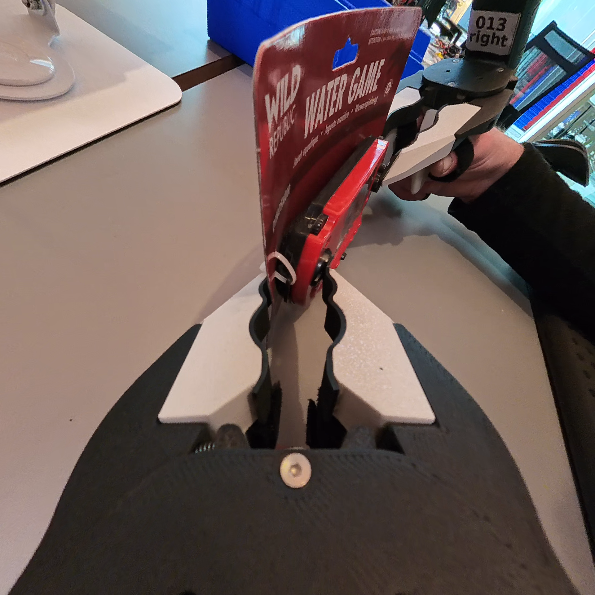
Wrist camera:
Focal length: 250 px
Relative to the camera, is point (455,101) farther off than point (190,304)? Answer: yes
From the camera's point of view, is point (390,165) or point (167,319) farther away? Answer: point (390,165)
Range to point (377,437)? Measure in m. Just the number. Answer: 0.064
Which object lies further away from the lens, point (275,447) or point (9,83)? Answer: point (9,83)
